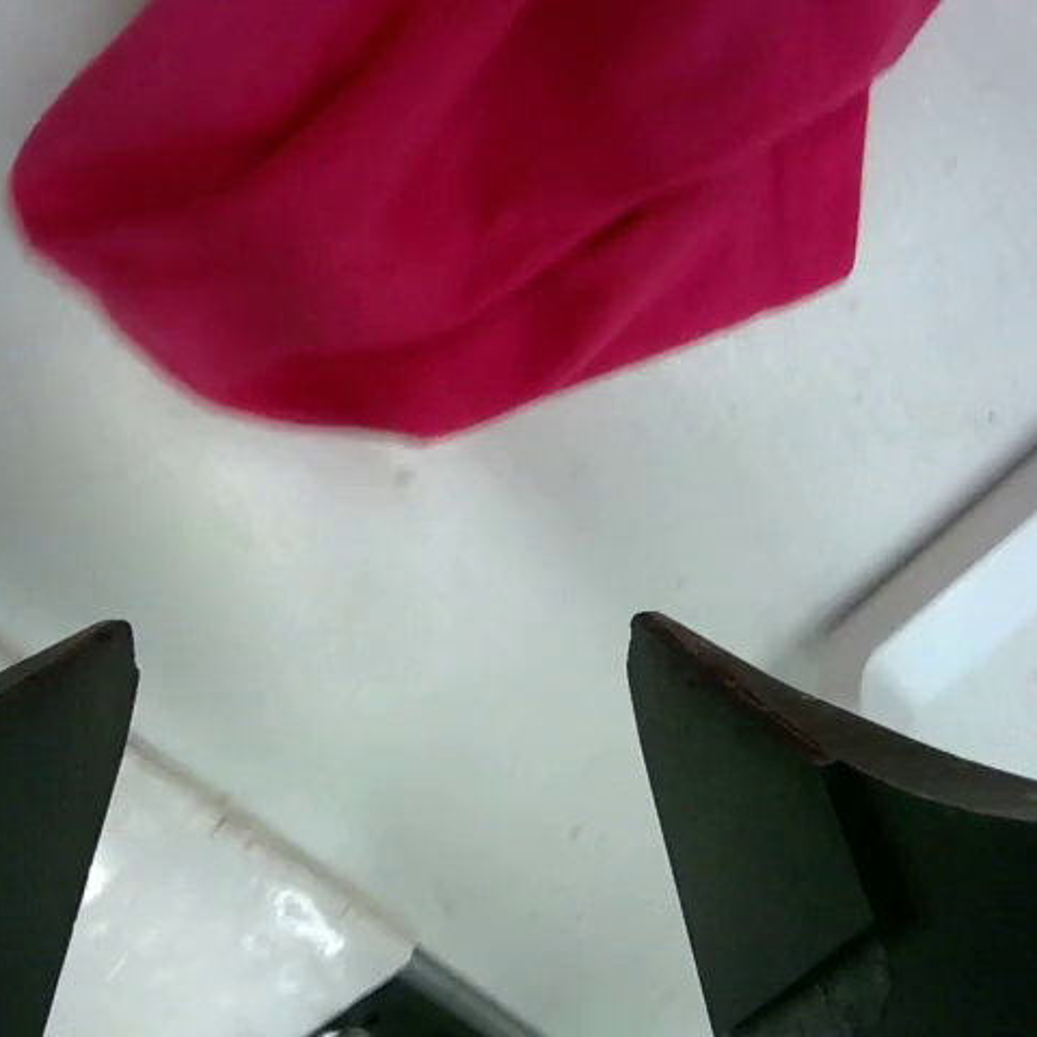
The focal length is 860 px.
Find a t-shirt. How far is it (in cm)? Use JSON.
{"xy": [426, 217], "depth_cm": 17.7}
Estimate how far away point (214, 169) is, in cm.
16.1
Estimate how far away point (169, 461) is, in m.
0.22
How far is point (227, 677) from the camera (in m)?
0.25
